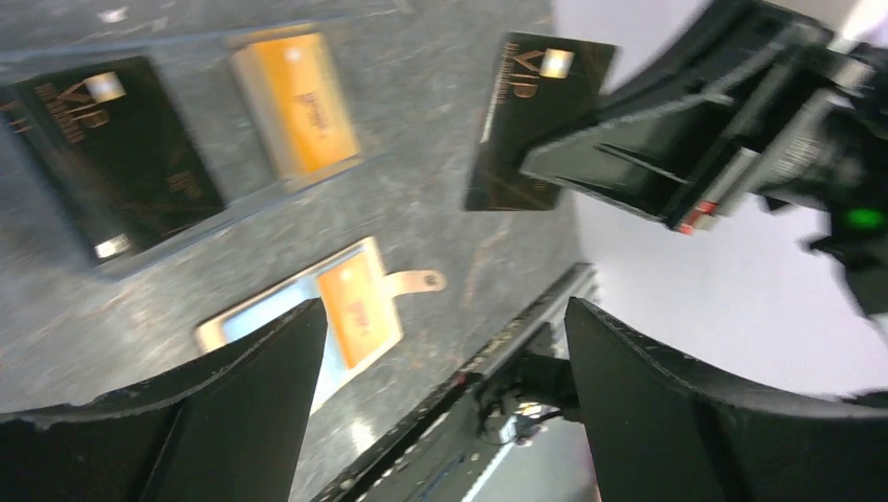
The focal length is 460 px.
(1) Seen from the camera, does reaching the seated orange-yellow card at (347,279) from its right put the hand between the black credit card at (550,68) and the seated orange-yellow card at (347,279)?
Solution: yes
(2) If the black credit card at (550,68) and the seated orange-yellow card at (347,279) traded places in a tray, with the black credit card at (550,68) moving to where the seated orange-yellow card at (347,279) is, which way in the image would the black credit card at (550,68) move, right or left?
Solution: left
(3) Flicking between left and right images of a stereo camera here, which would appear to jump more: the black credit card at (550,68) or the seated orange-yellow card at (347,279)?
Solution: the black credit card
